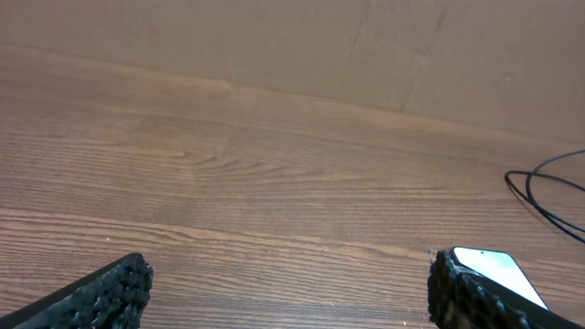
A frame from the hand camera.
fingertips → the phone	0.326 metres
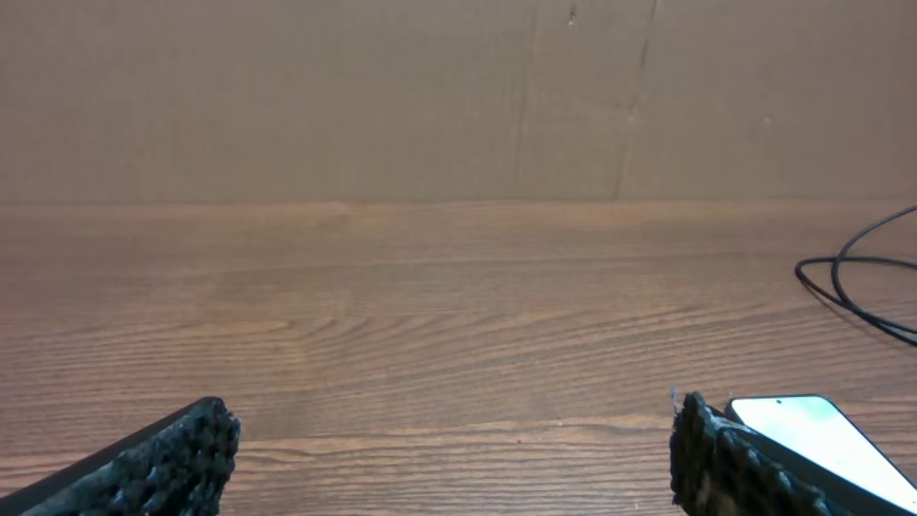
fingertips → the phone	0.321 metres
